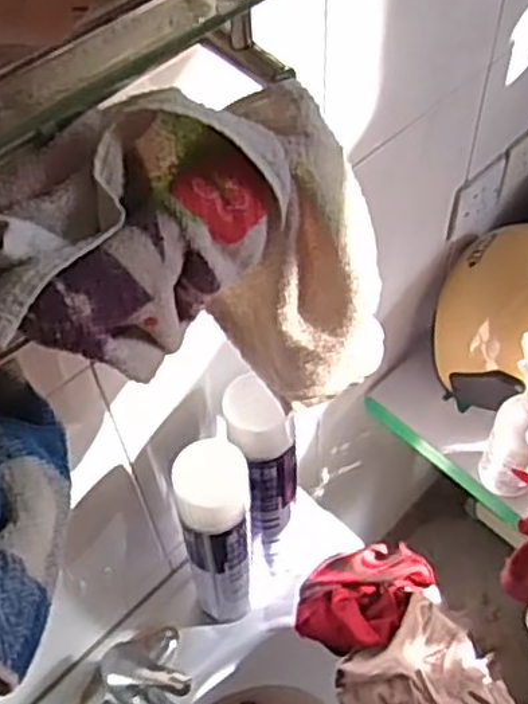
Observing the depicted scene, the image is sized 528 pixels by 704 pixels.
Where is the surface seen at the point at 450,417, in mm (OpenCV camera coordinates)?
(242, 84, 1052)

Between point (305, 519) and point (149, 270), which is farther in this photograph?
point (305, 519)

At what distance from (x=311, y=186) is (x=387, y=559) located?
62.2cm

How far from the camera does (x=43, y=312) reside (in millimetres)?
366

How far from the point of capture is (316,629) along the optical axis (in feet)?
2.998

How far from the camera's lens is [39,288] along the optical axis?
366mm

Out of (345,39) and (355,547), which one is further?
(355,547)

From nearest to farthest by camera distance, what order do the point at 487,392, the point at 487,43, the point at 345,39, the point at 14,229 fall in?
the point at 14,229 < the point at 345,39 < the point at 487,43 < the point at 487,392

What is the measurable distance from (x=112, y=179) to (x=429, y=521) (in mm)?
1468

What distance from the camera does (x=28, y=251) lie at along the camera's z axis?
0.376 m

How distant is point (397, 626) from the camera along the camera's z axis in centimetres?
89.8

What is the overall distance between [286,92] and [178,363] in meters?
0.355

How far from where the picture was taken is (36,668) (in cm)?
87.6

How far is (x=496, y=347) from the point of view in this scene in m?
0.990

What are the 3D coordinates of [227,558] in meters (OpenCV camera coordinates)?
(-0.032, 0.190, 0.785)

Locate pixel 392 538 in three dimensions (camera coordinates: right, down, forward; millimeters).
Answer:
(277, 394, 1759)

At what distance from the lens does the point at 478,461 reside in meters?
1.000

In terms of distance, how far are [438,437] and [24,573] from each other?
0.763 m

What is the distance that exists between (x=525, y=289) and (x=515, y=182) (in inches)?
6.13

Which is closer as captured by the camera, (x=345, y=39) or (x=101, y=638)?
(x=345, y=39)

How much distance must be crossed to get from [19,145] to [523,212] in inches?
34.90

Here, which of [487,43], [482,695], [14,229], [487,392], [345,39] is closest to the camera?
[14,229]

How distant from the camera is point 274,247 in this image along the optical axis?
0.452m
